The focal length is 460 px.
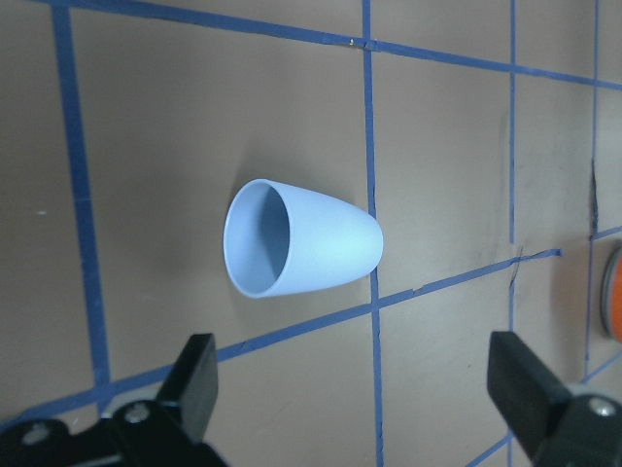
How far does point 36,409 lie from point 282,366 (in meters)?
0.175

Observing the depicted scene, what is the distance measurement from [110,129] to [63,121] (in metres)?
0.026

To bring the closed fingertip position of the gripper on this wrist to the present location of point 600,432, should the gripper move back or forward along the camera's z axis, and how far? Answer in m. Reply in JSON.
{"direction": "back", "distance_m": 0.069}

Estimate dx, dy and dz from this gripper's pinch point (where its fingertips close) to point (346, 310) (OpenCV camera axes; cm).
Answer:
(1.4, 3.3, 25.5)

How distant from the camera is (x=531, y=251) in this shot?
23.78 inches

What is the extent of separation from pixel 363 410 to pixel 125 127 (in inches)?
12.84

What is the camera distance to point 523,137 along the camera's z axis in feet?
1.868

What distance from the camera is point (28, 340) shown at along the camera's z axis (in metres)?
0.266

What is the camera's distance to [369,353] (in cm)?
43.6

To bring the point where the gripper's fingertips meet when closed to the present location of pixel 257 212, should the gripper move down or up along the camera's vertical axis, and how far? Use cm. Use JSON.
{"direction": "up", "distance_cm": 5.3}

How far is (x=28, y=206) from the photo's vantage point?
0.857 feet

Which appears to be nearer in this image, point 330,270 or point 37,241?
point 37,241

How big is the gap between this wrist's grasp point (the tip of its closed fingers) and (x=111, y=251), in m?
0.196

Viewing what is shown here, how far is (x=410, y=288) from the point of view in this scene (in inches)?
18.29

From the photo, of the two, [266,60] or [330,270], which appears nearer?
[330,270]

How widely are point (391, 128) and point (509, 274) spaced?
0.274m

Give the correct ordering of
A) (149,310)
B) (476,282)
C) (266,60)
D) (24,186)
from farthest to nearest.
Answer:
(476,282)
(266,60)
(149,310)
(24,186)

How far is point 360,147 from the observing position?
40.9 cm

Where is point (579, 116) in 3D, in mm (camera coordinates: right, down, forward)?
(377, -167, 655)

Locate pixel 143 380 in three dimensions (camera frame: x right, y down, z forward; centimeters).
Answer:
(-11.9, 10.1, 30.8)

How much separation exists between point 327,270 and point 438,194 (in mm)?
219

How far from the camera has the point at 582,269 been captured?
703mm

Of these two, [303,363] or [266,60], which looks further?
[303,363]

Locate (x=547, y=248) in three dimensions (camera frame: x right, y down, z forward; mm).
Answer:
(317, 23, 630)

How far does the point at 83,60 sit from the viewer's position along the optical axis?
0.272 m

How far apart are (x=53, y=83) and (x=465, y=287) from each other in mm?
439

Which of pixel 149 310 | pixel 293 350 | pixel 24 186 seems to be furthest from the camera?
pixel 293 350
